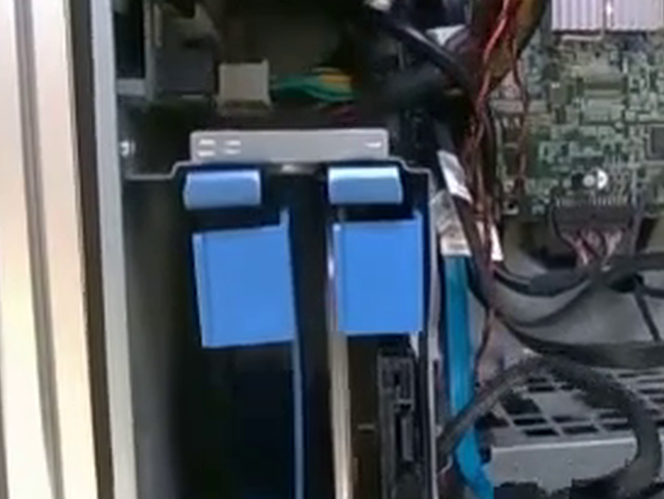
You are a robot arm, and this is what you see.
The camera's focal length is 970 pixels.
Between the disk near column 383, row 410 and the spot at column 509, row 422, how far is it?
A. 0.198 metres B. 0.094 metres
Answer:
B.
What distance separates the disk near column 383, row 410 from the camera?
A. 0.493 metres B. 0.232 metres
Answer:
B.
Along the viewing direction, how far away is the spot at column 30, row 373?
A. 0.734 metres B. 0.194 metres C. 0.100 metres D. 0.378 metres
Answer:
D.
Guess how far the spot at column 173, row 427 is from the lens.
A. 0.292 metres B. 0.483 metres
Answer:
A.
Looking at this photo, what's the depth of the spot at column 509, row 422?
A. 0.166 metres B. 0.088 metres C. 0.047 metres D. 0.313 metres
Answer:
D.
